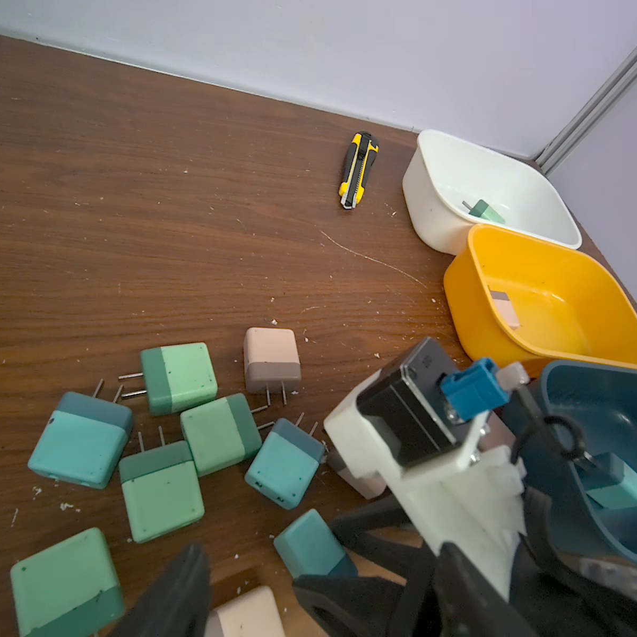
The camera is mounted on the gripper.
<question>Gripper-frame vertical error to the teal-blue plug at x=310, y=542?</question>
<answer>down 4 inches</answer>
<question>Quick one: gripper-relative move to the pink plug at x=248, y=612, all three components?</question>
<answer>left 1 inch, down 5 inches, forward 2 inches</answer>
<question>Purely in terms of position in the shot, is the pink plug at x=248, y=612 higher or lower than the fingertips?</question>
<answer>lower</answer>
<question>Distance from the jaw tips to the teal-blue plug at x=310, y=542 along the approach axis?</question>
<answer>3 inches</answer>
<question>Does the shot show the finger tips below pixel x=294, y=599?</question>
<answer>no</answer>
